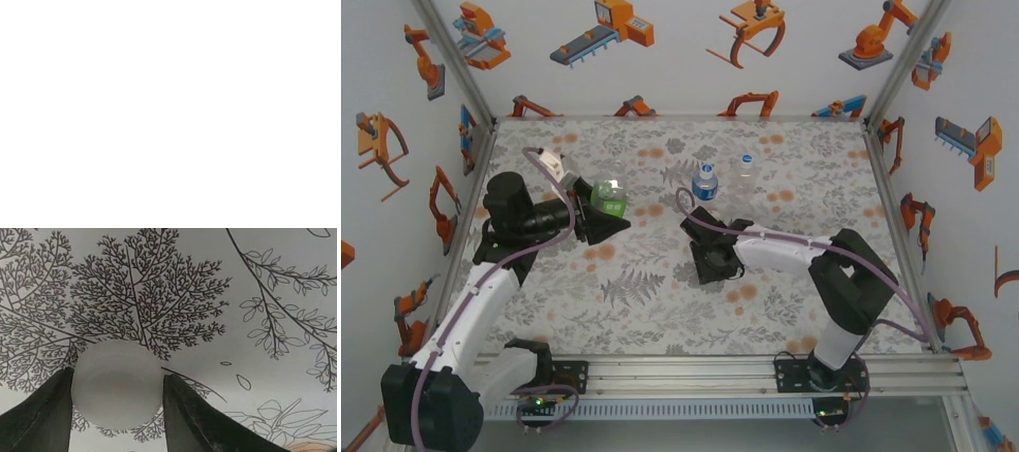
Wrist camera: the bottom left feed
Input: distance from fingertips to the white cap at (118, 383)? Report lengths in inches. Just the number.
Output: 0.5
